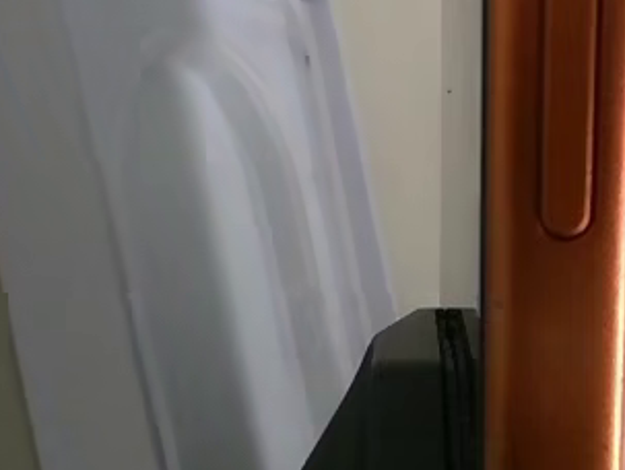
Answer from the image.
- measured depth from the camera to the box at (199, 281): 6.8 inches
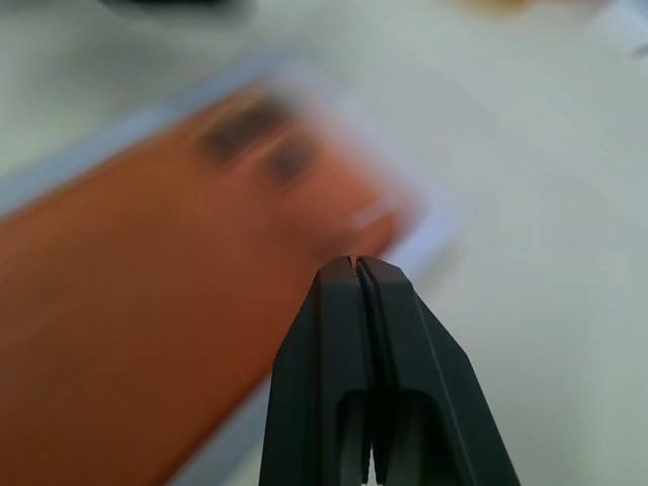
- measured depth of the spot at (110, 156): 6.1 inches
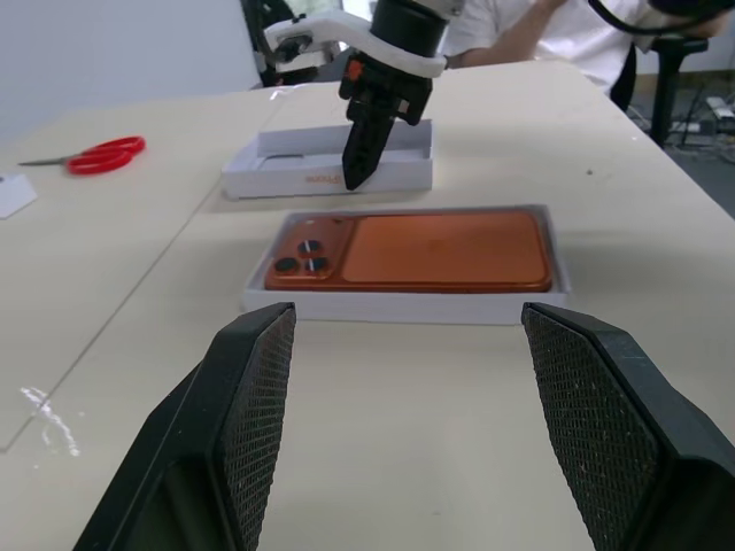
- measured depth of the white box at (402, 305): 9.6 inches
